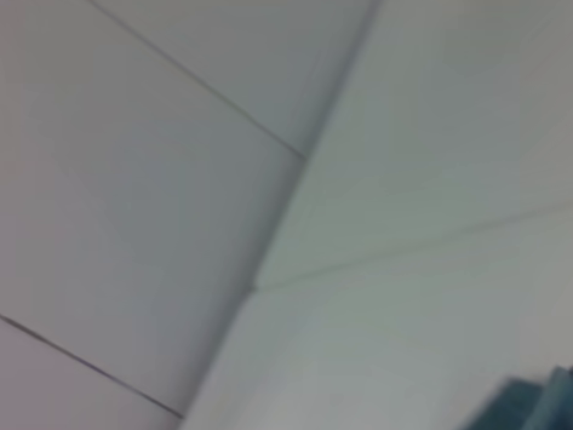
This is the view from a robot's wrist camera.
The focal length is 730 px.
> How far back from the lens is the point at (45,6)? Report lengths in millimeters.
890 mm.
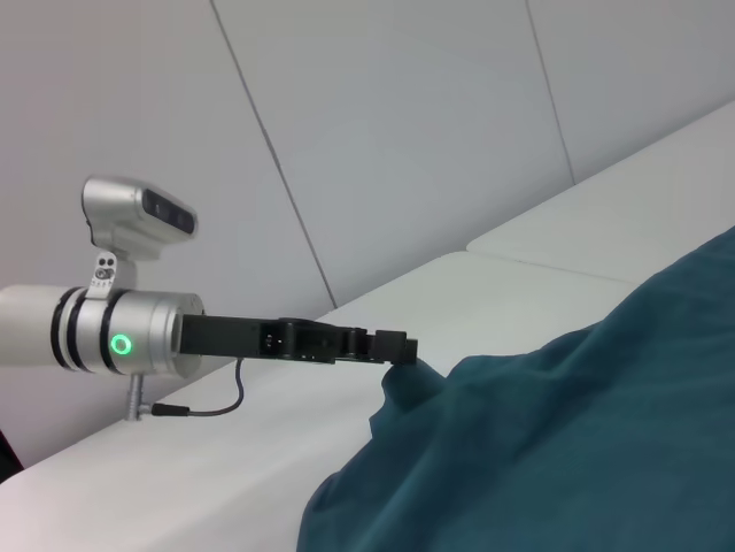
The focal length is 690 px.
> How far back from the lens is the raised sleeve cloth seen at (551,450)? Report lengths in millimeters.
434 mm.
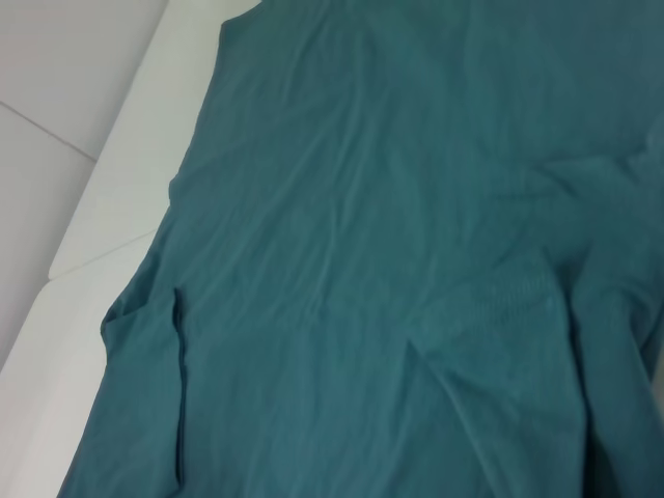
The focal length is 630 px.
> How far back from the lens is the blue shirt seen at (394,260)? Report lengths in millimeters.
352 mm.
